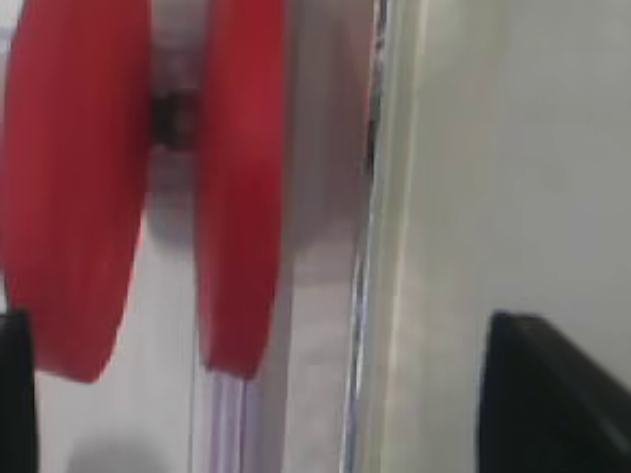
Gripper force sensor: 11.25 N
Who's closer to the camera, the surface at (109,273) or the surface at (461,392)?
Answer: The surface at (109,273).
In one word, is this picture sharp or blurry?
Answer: Blurry
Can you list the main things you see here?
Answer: Red curved pieces, pale surfaces, dark gripper fingers
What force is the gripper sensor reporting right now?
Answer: 11.25 N
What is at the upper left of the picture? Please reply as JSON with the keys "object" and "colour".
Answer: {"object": "pair of long, smooth, curved pieces side by side", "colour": "red"}
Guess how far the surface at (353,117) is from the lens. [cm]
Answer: ~22.6 centimetres.
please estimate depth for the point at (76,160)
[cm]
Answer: ~15.2 centimetres.
